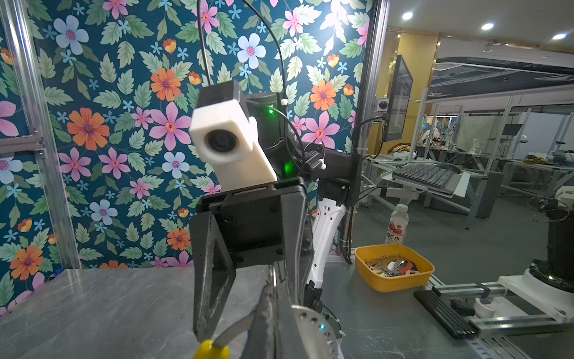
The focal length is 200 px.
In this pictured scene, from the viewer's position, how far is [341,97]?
69.0cm

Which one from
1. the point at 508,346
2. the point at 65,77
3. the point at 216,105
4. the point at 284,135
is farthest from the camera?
the point at 65,77

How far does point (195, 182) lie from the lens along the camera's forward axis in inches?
28.15

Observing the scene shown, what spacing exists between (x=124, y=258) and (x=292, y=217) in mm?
865

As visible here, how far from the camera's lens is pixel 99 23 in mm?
568

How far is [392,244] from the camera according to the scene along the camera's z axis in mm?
794

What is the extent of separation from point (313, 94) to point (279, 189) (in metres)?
0.585

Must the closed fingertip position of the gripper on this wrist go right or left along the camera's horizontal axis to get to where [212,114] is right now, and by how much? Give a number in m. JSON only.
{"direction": "left", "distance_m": 0.040}

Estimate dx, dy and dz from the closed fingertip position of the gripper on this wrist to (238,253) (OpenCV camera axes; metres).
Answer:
(-0.032, 0.009, 0.085)

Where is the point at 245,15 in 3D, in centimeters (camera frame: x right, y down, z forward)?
(-8.8, -46.2, 59.6)

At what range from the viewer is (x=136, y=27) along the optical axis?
578mm

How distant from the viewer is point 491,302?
0.646 metres

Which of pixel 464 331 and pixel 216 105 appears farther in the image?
pixel 464 331

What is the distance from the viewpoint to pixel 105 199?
27.35 inches

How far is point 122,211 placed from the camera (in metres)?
0.711

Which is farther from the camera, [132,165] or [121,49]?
[132,165]

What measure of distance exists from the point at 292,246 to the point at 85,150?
817 mm

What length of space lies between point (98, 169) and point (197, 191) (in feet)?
1.048

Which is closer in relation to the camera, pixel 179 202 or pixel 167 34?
pixel 167 34

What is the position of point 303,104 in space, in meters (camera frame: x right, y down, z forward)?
(0.095, -0.246, 0.683)

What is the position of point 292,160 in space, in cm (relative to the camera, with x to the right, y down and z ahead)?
(2.3, -2.8, 28.1)

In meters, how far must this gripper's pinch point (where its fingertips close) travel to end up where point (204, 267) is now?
0.074

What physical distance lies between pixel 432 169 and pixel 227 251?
31.68 inches

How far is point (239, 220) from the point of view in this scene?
172 mm

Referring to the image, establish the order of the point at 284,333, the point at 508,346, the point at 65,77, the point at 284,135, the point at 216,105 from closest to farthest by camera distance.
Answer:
the point at 284,333, the point at 216,105, the point at 284,135, the point at 508,346, the point at 65,77

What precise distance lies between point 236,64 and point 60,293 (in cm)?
82.1

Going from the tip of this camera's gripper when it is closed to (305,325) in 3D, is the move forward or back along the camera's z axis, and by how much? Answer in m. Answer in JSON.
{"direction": "back", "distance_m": 0.026}
